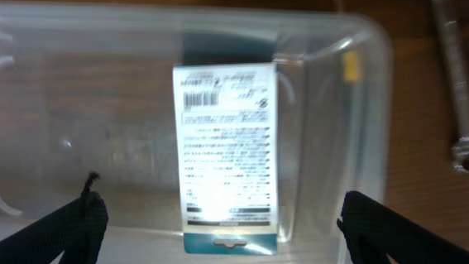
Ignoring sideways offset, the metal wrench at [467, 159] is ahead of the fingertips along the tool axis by 4 inches.
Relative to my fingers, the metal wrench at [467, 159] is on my right.
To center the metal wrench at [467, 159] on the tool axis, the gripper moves 8 inches to the right and 2 inches down.
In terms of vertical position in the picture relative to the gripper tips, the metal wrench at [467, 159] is further up.
